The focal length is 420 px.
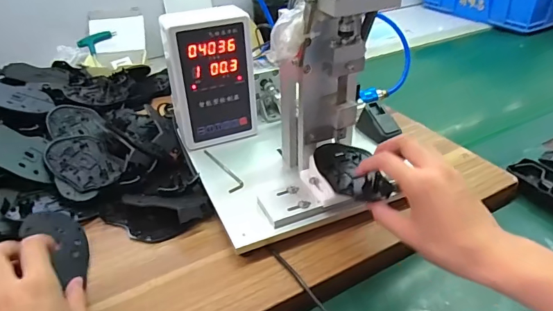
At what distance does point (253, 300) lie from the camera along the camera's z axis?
410 mm

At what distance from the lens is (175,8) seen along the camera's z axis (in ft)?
3.419

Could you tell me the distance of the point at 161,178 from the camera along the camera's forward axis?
559mm

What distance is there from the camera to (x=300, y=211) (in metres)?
0.472

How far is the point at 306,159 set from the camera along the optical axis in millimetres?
510

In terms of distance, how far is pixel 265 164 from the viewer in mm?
566

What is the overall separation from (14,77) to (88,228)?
0.425 metres

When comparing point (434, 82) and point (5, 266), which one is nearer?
point (5, 266)

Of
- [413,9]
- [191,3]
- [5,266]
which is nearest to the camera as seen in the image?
[5,266]

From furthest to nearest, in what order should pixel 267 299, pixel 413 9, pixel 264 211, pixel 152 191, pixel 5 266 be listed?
pixel 413 9 > pixel 152 191 > pixel 264 211 > pixel 267 299 > pixel 5 266

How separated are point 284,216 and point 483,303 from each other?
8.88 inches

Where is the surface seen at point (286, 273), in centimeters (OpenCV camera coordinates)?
(1.1, 12.4, 43.7)

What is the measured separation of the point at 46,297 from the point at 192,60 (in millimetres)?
326

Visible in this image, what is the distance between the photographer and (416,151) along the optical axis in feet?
1.317

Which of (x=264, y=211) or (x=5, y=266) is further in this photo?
(x=264, y=211)

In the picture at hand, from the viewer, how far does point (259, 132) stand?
2.083 ft

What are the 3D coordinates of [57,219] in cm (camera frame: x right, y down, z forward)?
(-24.6, 7.2, 46.6)

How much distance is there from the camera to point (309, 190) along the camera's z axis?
0.495m

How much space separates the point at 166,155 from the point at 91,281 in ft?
0.665

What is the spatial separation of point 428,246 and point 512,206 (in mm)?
259

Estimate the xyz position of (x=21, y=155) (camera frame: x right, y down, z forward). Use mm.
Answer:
(-330, 0, 539)

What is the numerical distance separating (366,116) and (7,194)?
0.491 metres

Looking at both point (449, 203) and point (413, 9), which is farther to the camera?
point (413, 9)
